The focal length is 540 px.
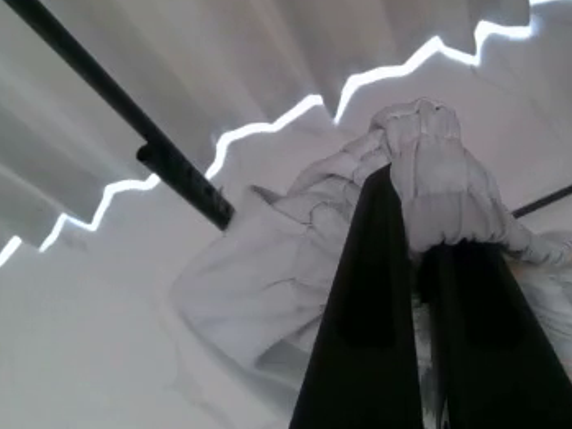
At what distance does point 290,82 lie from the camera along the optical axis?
1470mm

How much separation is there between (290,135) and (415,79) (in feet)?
1.265

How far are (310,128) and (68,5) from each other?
661 millimetres

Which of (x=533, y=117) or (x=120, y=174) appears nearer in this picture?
(x=533, y=117)

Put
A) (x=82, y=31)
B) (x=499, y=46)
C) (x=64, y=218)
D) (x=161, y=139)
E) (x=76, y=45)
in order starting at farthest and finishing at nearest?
(x=64, y=218)
(x=499, y=46)
(x=82, y=31)
(x=161, y=139)
(x=76, y=45)

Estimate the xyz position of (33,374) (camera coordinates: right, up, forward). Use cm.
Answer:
(-63.9, -40.9, 148.3)

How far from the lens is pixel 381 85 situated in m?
1.480

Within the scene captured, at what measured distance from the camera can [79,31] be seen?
119.0 centimetres

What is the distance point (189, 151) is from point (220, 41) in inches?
13.28

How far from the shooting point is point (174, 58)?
132.4cm

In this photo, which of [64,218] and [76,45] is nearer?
[76,45]

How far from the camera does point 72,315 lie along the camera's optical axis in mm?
1521

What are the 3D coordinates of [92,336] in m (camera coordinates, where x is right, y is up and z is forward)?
(-0.490, -0.314, 1.469)

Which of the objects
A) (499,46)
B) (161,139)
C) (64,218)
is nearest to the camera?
(161,139)

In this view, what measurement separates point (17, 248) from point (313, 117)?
37.72 inches

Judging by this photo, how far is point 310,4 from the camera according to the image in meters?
1.268

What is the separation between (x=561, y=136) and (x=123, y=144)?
3.746 feet

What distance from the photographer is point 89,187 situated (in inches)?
63.12

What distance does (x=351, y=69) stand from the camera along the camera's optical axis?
4.818 feet

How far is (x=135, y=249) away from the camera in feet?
5.052

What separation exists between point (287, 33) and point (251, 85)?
7.91 inches

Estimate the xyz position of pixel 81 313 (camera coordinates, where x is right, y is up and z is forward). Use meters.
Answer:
(-0.535, -0.262, 1.513)

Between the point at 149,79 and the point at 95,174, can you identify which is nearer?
the point at 149,79
